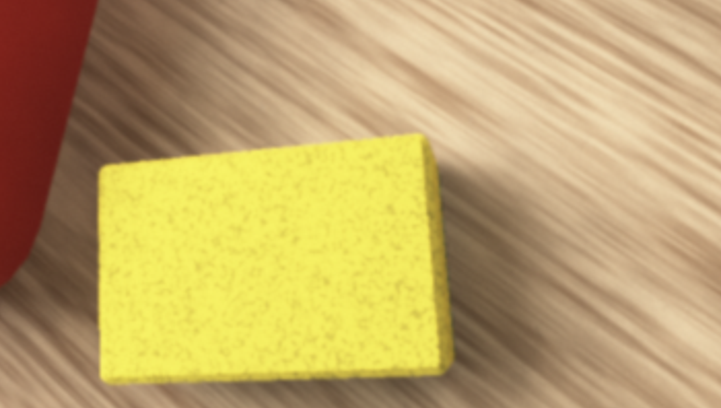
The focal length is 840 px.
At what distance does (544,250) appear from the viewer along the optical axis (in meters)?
0.23

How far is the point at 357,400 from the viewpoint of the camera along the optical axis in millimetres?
236

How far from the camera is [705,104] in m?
0.23

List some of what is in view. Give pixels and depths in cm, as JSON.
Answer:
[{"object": "sponge", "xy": [275, 264], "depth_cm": 20.5}]

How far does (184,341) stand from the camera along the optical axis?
0.21m
